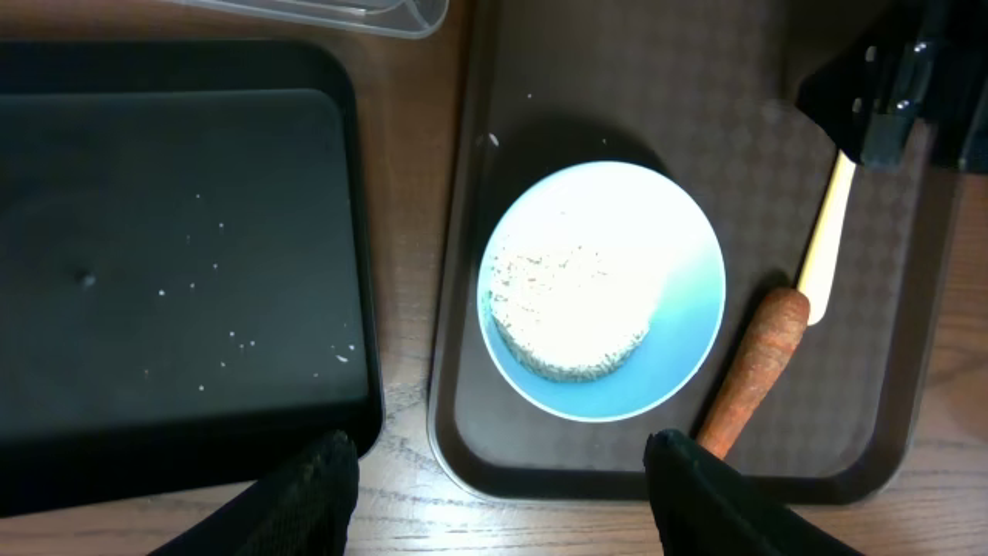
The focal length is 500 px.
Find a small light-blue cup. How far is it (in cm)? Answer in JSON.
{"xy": [612, 399], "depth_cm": 25.9}
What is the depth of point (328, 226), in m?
0.250
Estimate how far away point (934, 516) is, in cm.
33.7
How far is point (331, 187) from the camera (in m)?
0.248
